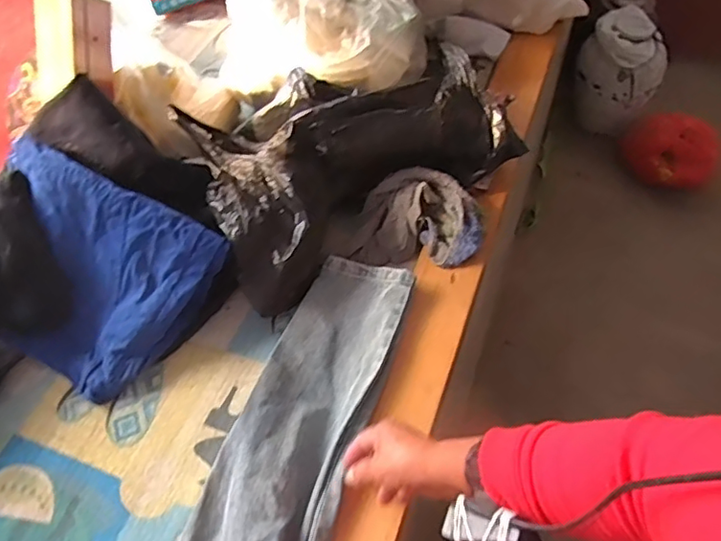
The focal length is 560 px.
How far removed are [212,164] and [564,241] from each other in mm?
1282

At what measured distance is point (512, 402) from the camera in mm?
1618

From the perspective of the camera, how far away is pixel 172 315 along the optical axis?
2.444ft

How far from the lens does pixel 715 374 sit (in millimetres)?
1563

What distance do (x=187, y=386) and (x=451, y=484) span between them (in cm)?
41.6

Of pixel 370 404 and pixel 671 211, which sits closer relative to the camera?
pixel 370 404

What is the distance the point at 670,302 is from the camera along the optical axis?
1649 mm

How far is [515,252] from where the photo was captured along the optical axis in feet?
5.744

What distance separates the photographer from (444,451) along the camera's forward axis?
0.507 m

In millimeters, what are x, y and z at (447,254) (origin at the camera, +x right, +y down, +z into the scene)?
(125, -23, 806)

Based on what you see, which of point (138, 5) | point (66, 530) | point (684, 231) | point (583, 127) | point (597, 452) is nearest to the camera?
point (597, 452)

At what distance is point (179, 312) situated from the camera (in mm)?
742

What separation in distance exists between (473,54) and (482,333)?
83.7 centimetres

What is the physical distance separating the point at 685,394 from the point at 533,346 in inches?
16.50

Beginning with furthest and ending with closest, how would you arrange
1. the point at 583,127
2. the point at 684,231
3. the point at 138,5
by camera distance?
the point at 583,127, the point at 684,231, the point at 138,5

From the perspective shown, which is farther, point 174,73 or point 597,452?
point 174,73

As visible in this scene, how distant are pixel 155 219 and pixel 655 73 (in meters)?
1.733

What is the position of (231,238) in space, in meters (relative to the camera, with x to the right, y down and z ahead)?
(-0.170, -0.042, 0.741)

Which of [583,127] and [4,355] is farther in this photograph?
[583,127]

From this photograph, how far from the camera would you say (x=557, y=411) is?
1613 mm

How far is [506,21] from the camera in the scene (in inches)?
42.91

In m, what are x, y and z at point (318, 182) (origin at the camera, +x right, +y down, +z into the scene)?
(-0.060, -0.126, 0.807)

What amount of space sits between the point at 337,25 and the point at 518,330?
42.13 inches
